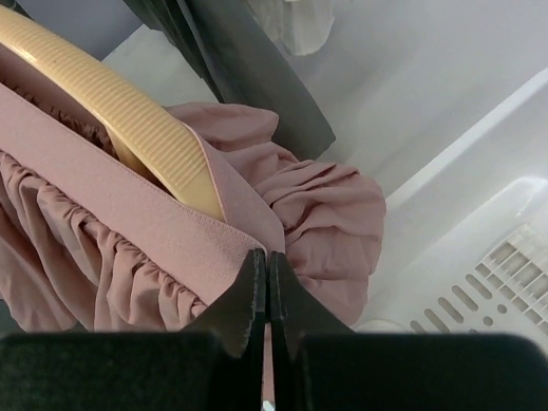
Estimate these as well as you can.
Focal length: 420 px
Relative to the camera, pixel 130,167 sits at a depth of 6.9 in.
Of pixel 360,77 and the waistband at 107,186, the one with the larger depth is pixel 360,77.
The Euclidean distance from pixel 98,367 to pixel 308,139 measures 16.5 in.
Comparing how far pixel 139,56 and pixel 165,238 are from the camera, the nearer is pixel 165,238.
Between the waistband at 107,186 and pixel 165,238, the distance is 1.4 in.
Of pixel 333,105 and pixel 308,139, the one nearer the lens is pixel 308,139.
